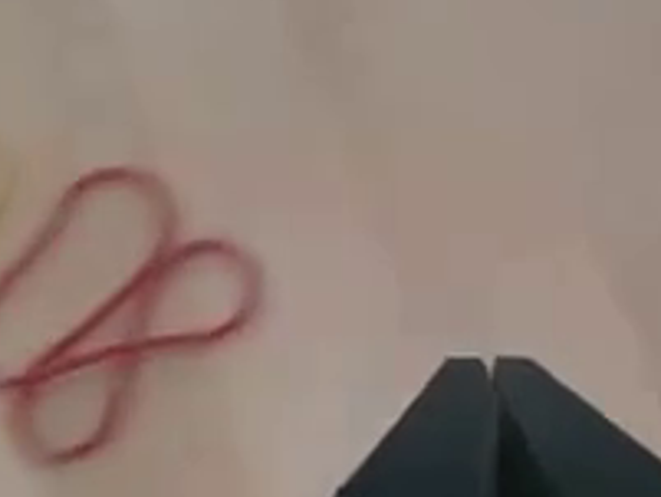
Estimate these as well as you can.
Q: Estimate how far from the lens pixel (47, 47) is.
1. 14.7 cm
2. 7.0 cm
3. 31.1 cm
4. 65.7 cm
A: 3. 31.1 cm
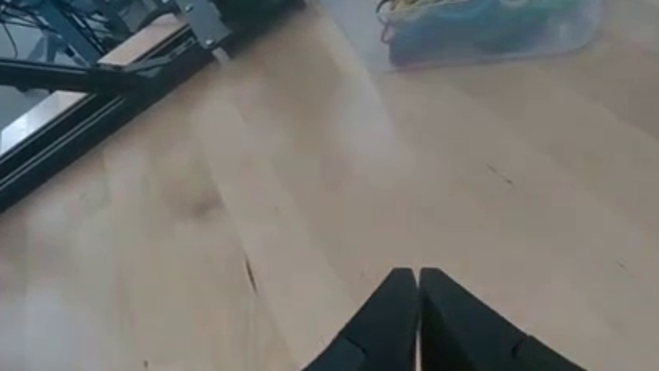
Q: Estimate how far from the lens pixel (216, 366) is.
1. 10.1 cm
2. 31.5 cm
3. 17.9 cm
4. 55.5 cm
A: 2. 31.5 cm
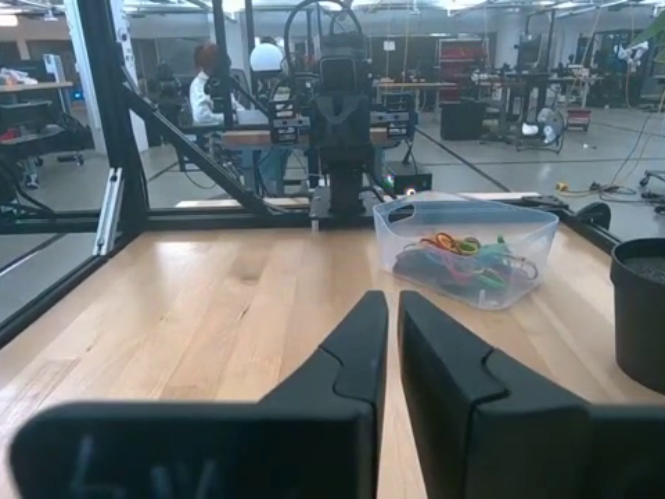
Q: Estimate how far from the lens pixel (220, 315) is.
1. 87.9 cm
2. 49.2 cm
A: 2. 49.2 cm
